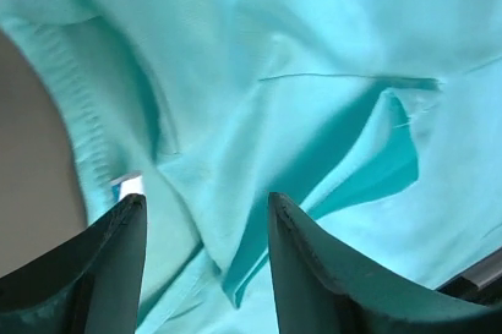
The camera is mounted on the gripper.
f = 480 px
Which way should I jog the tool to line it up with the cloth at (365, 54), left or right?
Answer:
right
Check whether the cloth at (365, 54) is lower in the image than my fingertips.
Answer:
no
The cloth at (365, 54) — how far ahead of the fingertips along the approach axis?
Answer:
11.4 cm
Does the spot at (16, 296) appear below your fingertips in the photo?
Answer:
yes
